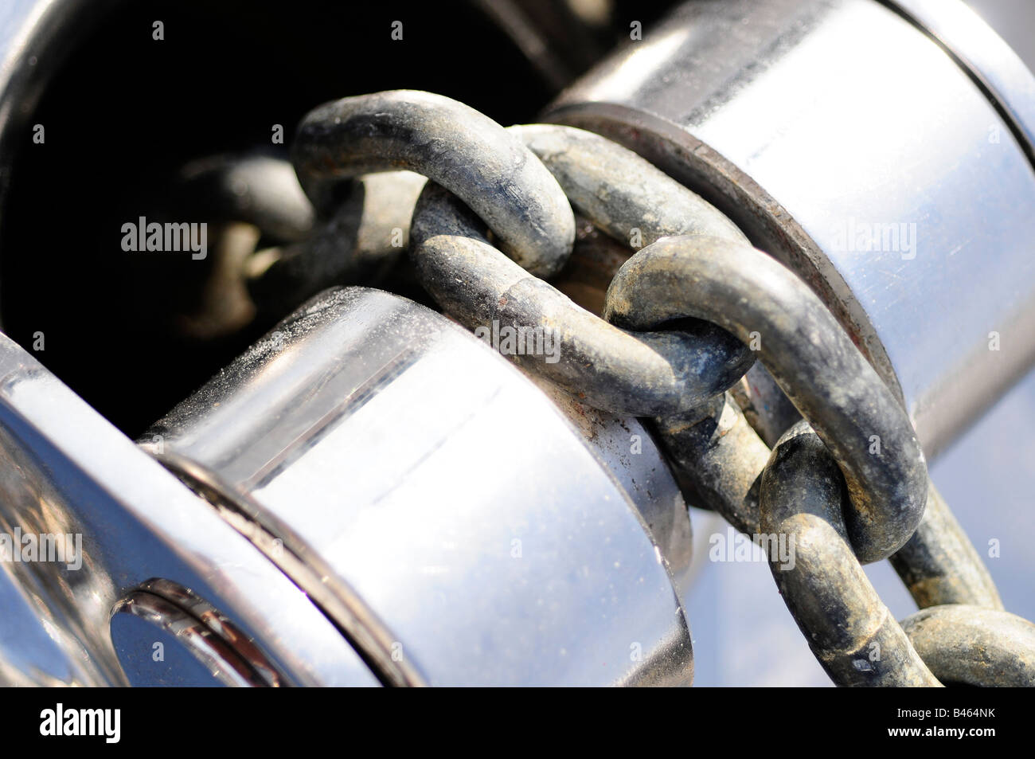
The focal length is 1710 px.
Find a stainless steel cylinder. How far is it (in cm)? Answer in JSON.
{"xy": [440, 499], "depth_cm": 23.5}
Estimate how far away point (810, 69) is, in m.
0.28
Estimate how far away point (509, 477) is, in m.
0.24
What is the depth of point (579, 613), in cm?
23.9
